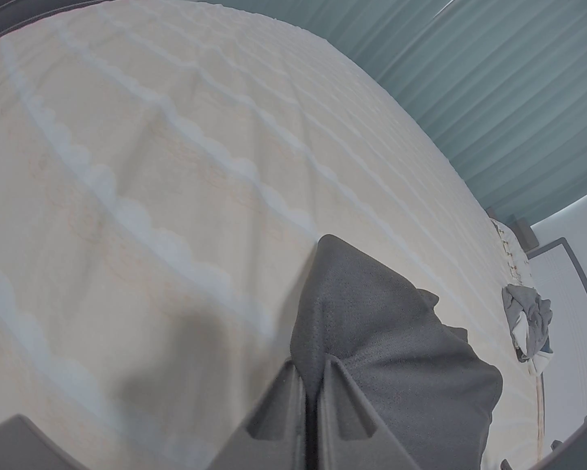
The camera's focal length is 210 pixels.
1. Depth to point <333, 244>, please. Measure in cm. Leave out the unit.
14.8
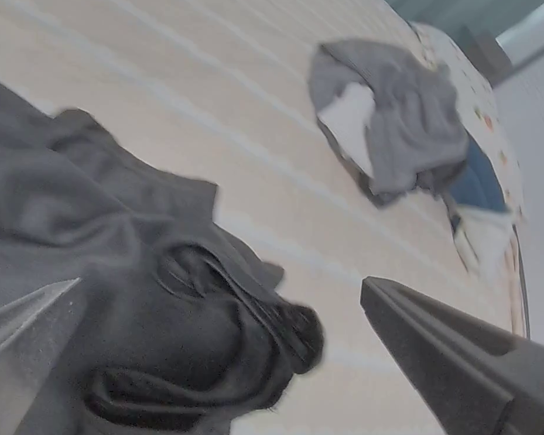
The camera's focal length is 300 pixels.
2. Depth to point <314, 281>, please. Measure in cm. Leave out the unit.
29.1
